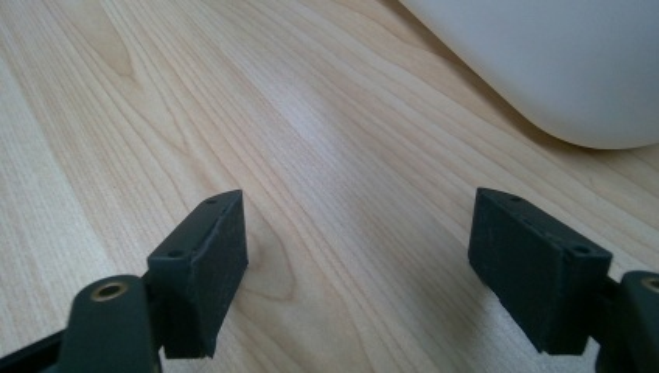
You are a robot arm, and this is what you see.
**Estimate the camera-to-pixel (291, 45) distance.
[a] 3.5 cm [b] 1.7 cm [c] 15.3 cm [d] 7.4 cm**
[c] 15.3 cm

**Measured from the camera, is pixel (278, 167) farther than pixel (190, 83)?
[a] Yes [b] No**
[b] No

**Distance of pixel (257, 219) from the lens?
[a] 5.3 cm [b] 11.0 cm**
[b] 11.0 cm

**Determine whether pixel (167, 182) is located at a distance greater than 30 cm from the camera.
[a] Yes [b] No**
[b] No

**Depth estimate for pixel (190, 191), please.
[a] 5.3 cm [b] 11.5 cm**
[b] 11.5 cm

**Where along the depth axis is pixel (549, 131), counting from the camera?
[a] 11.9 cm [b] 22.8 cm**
[a] 11.9 cm

